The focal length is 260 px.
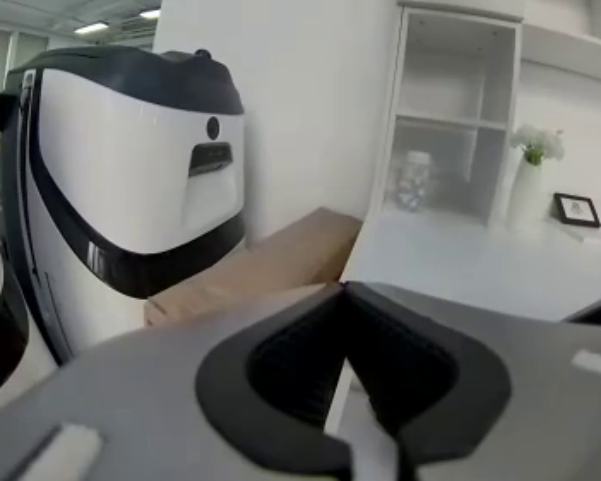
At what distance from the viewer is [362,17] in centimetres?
58.7

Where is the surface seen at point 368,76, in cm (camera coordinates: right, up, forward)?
(20.2, 49.7, 65.8)

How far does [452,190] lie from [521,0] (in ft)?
1.857

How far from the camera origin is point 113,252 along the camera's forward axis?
466 millimetres

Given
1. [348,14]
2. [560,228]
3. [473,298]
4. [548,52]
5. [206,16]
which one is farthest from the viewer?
[206,16]

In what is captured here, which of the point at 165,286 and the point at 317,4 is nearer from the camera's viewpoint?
the point at 165,286

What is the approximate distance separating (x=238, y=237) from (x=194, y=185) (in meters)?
0.283

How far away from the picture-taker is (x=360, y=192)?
32.20 inches

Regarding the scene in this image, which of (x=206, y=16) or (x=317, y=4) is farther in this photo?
(x=206, y=16)

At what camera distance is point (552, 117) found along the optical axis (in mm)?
511

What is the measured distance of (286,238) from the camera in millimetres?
634

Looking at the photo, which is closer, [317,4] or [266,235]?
[317,4]

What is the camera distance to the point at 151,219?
0.483m

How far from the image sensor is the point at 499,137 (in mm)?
454

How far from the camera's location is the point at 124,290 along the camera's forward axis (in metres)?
0.495

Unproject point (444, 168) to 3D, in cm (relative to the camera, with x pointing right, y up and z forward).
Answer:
(44.3, 20.4, 69.6)

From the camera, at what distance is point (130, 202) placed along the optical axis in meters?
0.448

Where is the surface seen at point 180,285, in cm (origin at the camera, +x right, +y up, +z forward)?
(-19.0, -7.7, 42.1)

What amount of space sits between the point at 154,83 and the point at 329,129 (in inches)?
21.19

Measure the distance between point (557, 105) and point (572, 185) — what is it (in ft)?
0.918

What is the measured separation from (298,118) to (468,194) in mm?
605

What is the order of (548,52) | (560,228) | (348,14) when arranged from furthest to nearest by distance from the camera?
(348,14)
(560,228)
(548,52)

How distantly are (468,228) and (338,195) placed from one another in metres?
0.437
